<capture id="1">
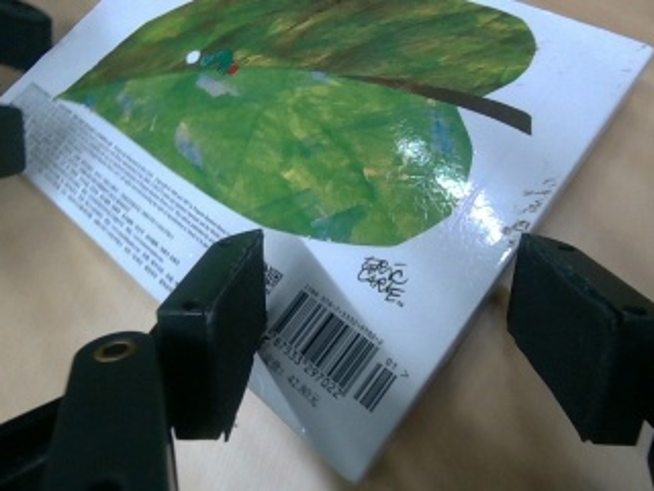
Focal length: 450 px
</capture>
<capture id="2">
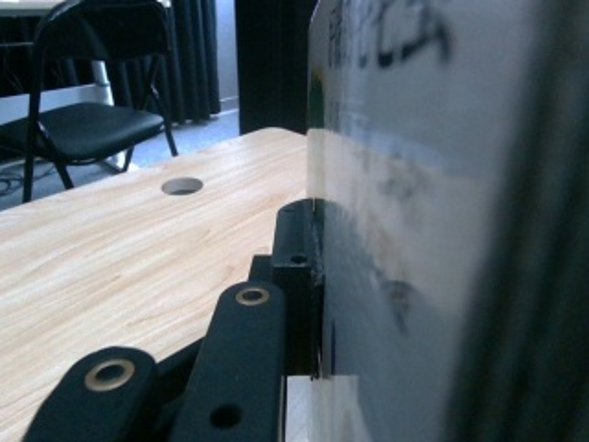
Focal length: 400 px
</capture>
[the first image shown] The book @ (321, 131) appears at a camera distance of 11.3 cm.
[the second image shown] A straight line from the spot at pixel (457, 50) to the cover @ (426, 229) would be 2.0 cm long.
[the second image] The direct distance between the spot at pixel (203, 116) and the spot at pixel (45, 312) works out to 237.2 cm.
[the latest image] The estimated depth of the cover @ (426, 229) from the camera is 4.7 cm.
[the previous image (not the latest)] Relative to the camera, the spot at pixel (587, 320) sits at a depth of 6.8 cm.
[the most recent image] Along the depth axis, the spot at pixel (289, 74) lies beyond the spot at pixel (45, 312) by 106.6 cm.
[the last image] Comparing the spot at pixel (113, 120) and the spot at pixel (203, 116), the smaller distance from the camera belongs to the spot at pixel (113, 120).
